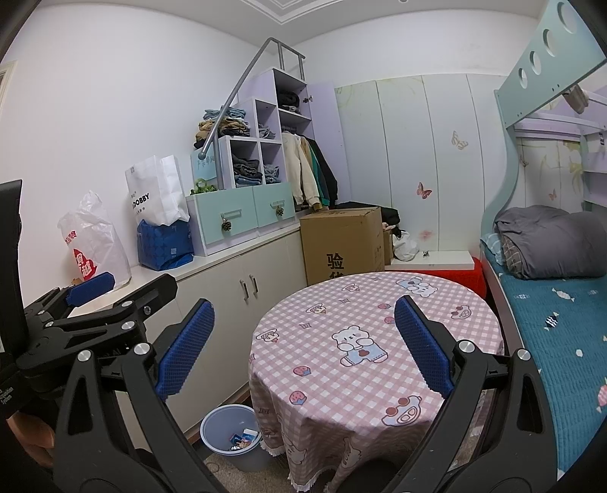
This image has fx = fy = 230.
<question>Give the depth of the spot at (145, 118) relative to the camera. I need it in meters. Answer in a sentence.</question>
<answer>Looking through the camera, the spot at (145, 118) is about 1.00m away.</answer>
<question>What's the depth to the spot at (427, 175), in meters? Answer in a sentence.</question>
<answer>In this image, the depth of the spot at (427, 175) is roughly 1.62m.</answer>
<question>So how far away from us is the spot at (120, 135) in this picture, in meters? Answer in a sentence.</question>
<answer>The estimated depth of the spot at (120, 135) from the camera is 0.89m.</answer>
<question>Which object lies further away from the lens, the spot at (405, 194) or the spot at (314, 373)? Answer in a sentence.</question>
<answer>Comparing the spot at (405, 194) with the spot at (314, 373), the object at greater depth is the spot at (405, 194).</answer>
